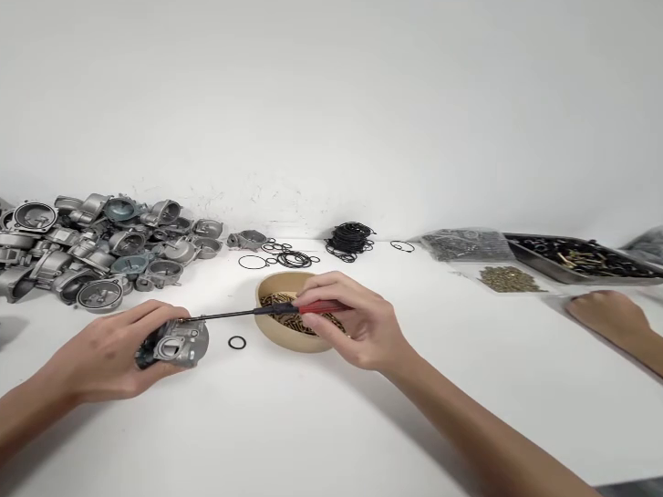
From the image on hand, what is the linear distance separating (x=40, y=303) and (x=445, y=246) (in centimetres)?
80.3

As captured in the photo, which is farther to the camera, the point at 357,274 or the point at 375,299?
the point at 357,274

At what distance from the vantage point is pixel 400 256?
2.415ft

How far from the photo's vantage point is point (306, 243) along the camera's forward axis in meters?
0.657

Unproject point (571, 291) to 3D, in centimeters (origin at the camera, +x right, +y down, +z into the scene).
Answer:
(46.5, 10.8, 80.4)

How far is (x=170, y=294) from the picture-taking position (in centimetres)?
38.9

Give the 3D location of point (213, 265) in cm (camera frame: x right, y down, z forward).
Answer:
(-20.7, 4.3, 48.2)

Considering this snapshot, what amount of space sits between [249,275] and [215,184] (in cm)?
23.5

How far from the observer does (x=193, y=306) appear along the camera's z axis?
385 millimetres

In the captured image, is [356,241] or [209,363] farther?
[356,241]

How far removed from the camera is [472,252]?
765mm

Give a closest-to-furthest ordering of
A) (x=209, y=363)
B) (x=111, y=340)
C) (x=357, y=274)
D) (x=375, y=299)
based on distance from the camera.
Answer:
(x=111, y=340), (x=375, y=299), (x=209, y=363), (x=357, y=274)

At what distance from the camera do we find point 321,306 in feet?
0.960

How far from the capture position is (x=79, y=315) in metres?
0.314

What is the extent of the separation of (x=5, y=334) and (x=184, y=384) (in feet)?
0.752

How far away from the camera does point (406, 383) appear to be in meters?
0.301

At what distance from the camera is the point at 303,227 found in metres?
0.655

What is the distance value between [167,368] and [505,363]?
1.539ft

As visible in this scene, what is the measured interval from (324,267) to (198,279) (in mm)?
248

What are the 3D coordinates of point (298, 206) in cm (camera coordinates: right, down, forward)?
(-6.8, -11.7, 60.3)

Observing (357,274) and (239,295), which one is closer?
(239,295)

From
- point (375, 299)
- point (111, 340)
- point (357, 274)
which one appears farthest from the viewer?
point (357, 274)

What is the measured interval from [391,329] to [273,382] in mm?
157
